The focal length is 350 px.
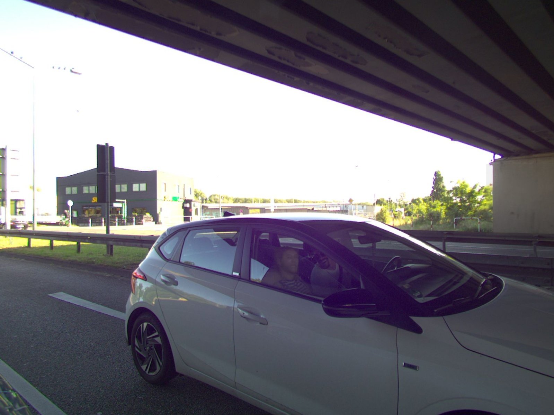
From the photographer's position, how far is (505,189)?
844 inches

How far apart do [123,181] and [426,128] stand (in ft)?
144

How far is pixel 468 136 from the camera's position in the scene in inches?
712

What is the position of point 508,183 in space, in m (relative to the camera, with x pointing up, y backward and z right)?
(1.45, -21.37, 13.98)

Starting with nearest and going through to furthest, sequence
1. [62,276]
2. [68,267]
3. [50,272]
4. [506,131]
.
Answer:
[62,276]
[50,272]
[68,267]
[506,131]

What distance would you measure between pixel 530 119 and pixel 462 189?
39.3 metres

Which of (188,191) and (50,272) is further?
(188,191)

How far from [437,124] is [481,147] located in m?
5.75

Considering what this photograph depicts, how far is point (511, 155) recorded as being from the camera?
2202 cm

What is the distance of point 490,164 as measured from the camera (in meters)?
22.3

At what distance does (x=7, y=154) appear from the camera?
20.4 m

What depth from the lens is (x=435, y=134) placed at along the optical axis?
16.2 m

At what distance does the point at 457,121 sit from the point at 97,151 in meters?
13.4

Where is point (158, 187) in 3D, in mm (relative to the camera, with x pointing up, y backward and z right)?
(2735, -47468, -16522)

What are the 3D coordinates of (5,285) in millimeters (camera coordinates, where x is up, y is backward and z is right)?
(-1614, -7184, -5797)

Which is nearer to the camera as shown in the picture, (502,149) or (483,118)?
(483,118)

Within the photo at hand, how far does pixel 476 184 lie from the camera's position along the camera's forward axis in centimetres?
4931

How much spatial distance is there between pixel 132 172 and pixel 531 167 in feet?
147

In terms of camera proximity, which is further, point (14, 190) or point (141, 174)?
point (141, 174)

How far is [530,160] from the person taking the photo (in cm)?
2072

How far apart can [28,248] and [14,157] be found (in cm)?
1098

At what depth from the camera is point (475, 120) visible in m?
14.1

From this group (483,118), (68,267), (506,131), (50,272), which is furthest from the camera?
(506,131)
